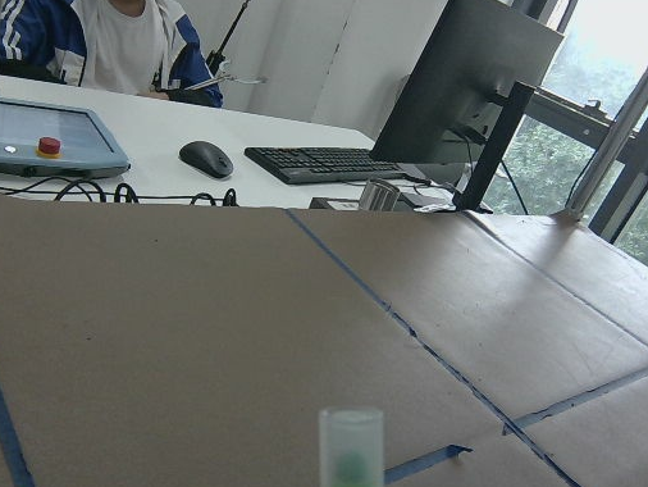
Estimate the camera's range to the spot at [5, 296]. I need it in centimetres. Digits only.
45.3

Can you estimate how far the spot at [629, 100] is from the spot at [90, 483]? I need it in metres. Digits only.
1.212

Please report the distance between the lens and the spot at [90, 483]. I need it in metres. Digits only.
0.342

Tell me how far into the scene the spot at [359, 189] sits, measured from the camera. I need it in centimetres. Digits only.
131.5

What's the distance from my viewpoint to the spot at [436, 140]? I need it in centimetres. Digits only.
113.8

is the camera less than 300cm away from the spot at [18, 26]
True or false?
true

